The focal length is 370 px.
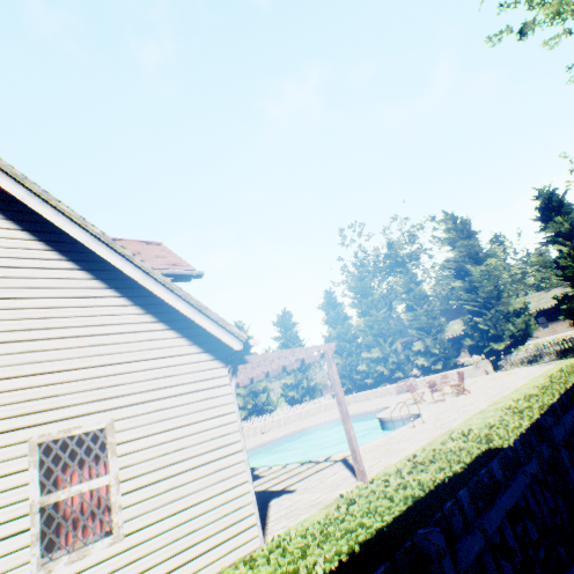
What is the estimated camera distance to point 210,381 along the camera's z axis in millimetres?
6954

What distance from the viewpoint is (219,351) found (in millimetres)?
7305

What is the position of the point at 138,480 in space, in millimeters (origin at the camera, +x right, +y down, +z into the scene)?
(-2154, 2814, 5680)

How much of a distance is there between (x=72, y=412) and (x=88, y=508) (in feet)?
4.42

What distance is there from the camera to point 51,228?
20.2ft

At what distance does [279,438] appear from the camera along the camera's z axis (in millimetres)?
25272

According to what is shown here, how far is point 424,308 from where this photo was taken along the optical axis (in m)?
33.6

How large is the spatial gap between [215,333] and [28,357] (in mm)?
2763

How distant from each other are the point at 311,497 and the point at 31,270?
23.6ft

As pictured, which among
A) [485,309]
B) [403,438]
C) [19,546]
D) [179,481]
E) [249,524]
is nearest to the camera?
[19,546]

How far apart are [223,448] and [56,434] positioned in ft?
8.53

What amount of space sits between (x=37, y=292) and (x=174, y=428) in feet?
9.75

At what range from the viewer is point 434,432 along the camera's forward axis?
11.8 m

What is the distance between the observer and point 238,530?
20.8 ft

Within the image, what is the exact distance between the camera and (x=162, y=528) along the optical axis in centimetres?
567

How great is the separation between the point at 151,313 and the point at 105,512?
9.74ft

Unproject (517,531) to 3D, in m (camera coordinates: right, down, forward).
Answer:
(1.78, 1.87, 2.88)

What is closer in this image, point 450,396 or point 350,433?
point 350,433

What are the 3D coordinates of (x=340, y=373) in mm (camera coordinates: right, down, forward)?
(5827, 9093, 39787)

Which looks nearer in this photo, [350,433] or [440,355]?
[350,433]

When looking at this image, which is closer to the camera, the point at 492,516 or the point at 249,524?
the point at 492,516

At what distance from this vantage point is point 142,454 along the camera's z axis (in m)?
5.84

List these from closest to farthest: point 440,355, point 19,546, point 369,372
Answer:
point 19,546 → point 440,355 → point 369,372
